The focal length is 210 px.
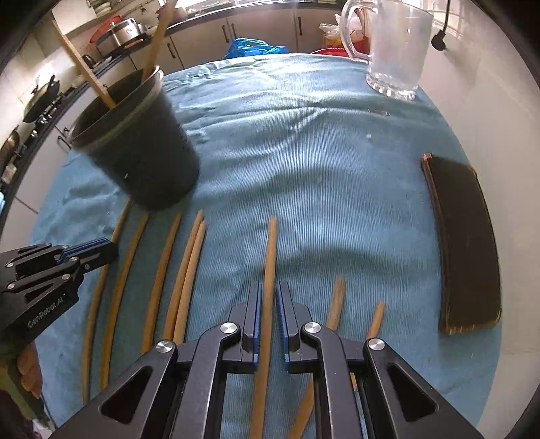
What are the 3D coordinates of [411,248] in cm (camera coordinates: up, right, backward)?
(-1.1, 10.7, -12.5)

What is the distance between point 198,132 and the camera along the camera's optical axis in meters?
0.198

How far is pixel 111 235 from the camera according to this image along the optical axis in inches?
6.42

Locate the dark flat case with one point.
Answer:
(466, 250)

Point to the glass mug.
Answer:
[395,51]

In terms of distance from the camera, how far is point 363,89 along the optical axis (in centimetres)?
20.4

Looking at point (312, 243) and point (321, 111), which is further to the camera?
point (321, 111)

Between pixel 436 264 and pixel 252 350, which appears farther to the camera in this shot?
pixel 436 264

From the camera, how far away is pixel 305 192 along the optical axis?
0.154 meters

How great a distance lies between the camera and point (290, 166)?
16.0 cm

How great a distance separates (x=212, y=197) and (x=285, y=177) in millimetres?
60

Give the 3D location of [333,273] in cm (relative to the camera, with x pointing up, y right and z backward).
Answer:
(-2.6, 4.4, -12.8)

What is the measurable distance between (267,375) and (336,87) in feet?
1.015

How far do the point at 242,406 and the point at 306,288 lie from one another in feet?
0.304

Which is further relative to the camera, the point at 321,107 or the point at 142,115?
the point at 321,107

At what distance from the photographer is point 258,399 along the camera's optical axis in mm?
100

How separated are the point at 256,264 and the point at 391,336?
0.105 metres

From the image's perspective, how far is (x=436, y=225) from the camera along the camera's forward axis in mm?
127

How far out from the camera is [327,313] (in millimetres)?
118
